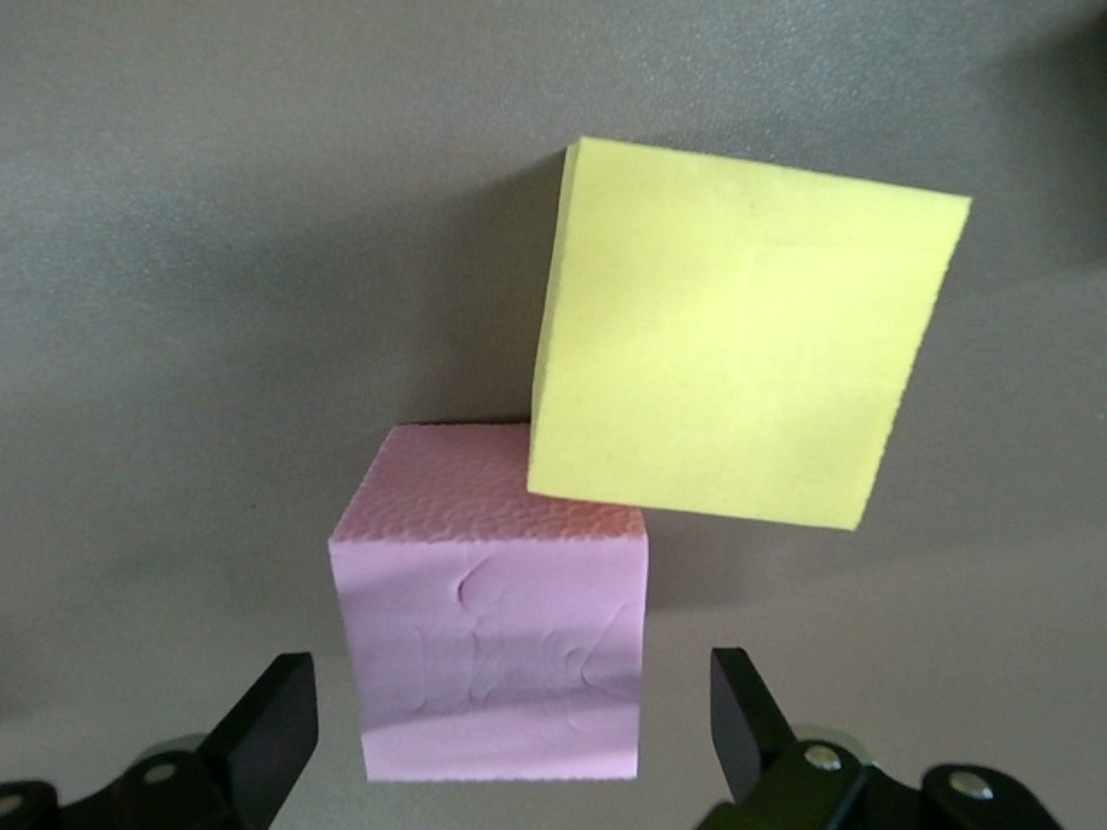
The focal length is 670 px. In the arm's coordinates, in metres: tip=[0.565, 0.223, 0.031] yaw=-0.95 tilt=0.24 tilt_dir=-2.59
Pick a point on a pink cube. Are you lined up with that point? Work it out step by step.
Pink cube: pixel (495, 640)
Where the gripper would land: (513, 661)
Offset right in the image ≈ -0.001 m
Offset up in the image ≈ 0.026 m
Image right, in the arm's axes = (cos(yaw), sin(yaw)) = (cos(-0.95), sin(-0.95)) = (0.582, -0.813)
Image up, in the arm's axes = (-sin(yaw), cos(yaw)) = (0.813, 0.582)
Move = offset right × image right + offset up × image up = -0.001 × (0.582, -0.813) + 0.026 × (0.813, 0.582) = (0.021, 0.016) m
Goal = tip + move = (0.565, 0.223) + (0.021, 0.016) = (0.586, 0.239) m
Length of the move = √(0.021² + 0.016²) = 0.026 m
Lined up (within 0.02 m)? 0.026 ≥ 0.02, so no
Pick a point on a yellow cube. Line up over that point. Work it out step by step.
Yellow cube: pixel (746, 329)
Where the gripper would land: (513, 661)
Offset right in the image ≈ 0.042 m
Offset up in the image ≈ 0.089 m
Image right, in the arm's axes = (cos(yaw), sin(yaw)) = (cos(-0.95), sin(-0.95)) = (0.582, -0.813)
Image up, in the arm's axes = (-sin(yaw), cos(yaw)) = (0.813, 0.582)
Move = offset right × image right + offset up × image up = 0.042 × (0.582, -0.813) + 0.089 × (0.813, 0.582) = (0.097, 0.018) m
Goal = tip + move = (0.565, 0.223) + (0.097, 0.018) = (0.662, 0.241) m
Length of the move = √(0.097² + 0.018²) = 0.099 m
Lined up before the move (within 0.02 m)? 0.099 ≥ 0.02, so no
